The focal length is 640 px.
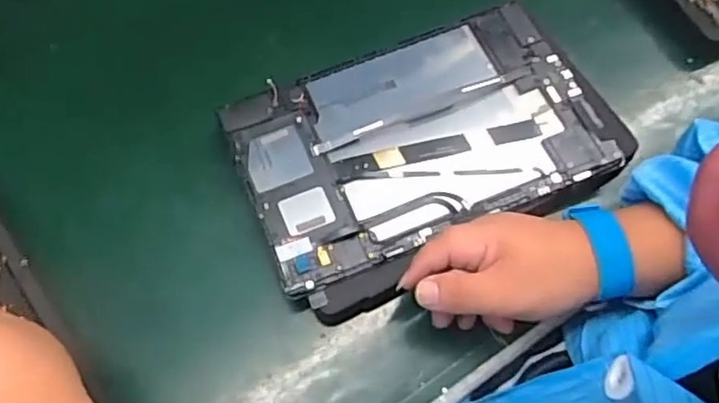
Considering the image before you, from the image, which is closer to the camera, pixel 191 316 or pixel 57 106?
pixel 191 316

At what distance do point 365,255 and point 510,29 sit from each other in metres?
0.206

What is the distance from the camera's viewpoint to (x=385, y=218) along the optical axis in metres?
0.414

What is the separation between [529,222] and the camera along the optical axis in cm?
38.4

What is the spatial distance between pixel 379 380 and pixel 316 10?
325 millimetres

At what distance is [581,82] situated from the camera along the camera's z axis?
457 mm

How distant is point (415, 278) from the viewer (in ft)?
1.228

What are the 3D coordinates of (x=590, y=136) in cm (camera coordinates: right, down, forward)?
(15.6, -4.4, 43.9)

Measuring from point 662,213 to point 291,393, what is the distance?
0.242 m

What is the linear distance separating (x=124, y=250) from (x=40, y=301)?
6.1 centimetres

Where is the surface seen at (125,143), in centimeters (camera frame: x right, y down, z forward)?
(-17.3, -4.2, 46.1)

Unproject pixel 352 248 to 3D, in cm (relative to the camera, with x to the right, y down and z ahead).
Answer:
(-0.5, 3.0, 40.7)

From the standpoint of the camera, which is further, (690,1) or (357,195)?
(690,1)

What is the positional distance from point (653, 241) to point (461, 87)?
0.164m

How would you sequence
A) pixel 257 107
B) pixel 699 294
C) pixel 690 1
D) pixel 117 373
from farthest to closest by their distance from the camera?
pixel 690 1 > pixel 257 107 > pixel 117 373 > pixel 699 294

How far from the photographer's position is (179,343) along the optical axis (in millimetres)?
409

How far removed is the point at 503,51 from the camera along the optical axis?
46.8 centimetres

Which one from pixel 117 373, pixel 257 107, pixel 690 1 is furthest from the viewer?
pixel 690 1

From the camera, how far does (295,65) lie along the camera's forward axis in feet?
1.682

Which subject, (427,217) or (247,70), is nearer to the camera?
(427,217)

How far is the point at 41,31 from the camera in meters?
0.508

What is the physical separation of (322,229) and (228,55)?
19.6cm

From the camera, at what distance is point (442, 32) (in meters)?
0.478
